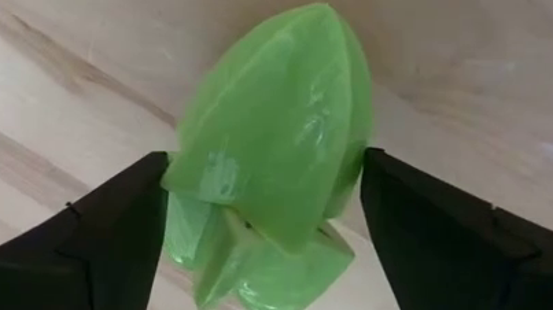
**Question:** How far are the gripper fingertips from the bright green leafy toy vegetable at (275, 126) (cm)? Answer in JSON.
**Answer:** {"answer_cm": 1.7}

